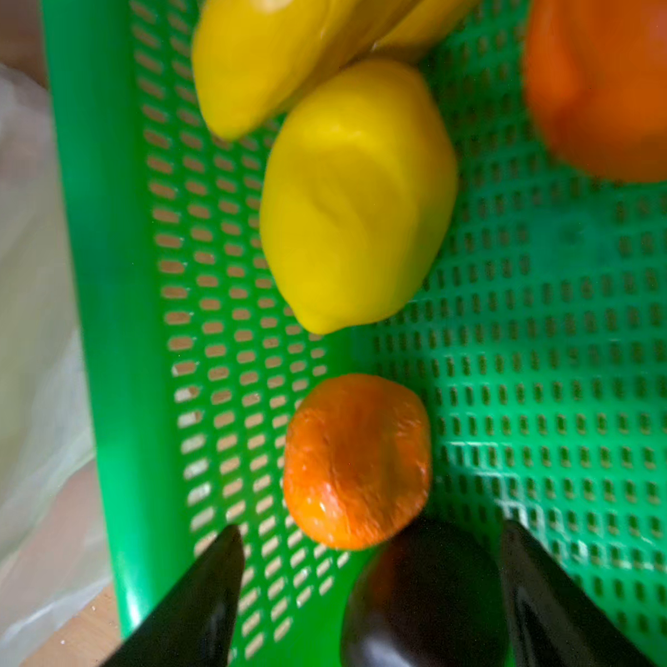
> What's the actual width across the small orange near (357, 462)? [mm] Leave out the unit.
57
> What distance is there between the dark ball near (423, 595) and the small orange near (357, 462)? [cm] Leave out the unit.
4.9
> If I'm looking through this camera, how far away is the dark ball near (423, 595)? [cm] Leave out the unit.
12.8
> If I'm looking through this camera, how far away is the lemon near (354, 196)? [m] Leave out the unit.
0.110
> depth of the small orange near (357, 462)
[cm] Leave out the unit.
12.8
